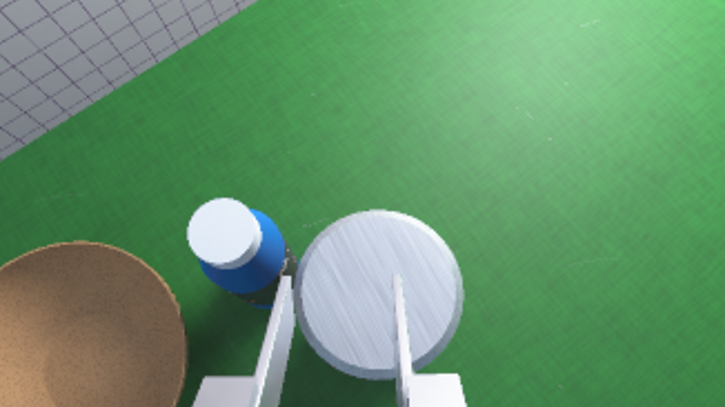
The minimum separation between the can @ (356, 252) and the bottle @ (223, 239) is 16 mm.
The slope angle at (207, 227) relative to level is 0 deg.
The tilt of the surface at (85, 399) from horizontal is 0 deg.
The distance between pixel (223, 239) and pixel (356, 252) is 59 mm.
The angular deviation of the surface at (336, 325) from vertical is 90 deg.
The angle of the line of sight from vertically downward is 19 deg.
